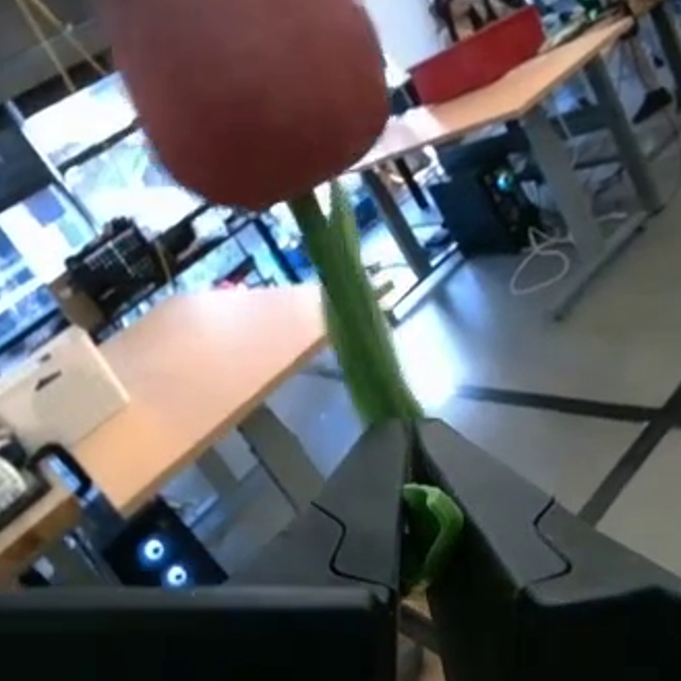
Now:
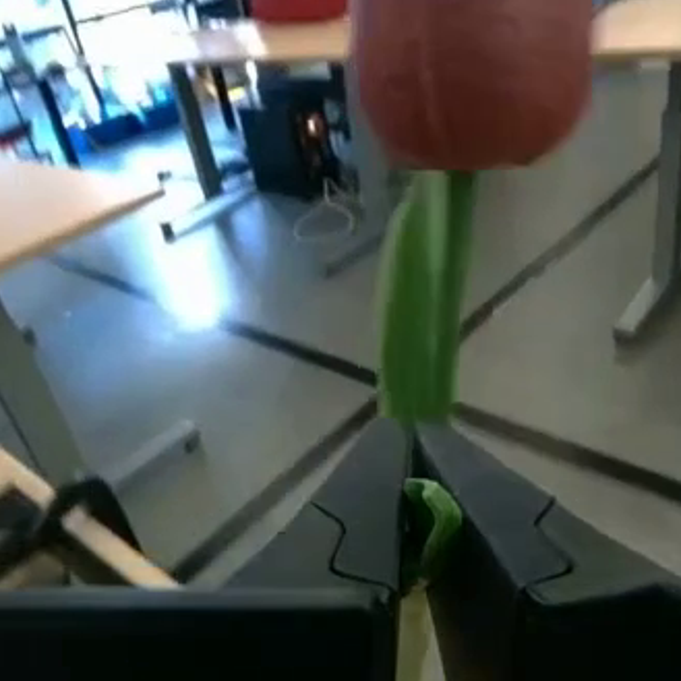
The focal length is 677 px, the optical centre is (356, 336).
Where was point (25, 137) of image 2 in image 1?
[252, 269]
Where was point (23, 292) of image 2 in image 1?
[289, 404]
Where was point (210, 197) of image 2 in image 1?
[422, 276]
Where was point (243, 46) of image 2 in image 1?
[417, 132]
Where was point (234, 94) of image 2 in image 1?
[420, 175]
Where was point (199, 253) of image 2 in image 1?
[425, 330]
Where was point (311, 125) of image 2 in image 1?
[501, 181]
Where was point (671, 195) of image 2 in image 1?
out of view
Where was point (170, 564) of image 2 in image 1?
hidden
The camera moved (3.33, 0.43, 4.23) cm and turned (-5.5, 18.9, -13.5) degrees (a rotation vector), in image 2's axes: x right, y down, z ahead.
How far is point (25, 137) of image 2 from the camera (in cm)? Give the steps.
Match in image 1: (252, 269)
Lens distortion: small
With the camera's turn undone = (252, 269) rotated by (5.5, -18.9, 13.5) degrees = (30, 137)
Disparity in x = 30 − 25 = 5 px, too small to triangulate
Estimated depth ≈ 413.9 cm
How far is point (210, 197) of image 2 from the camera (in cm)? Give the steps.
Match in image 1: (422, 276)
Lens distortion: small
With the camera's turn undone = (422, 276) rotated by (5.5, -18.9, 13.5) degrees = (218, 199)
Disparity in x = 218 − 210 = 8 px, too small to triangulate
Estimated depth ≈ 373.0 cm
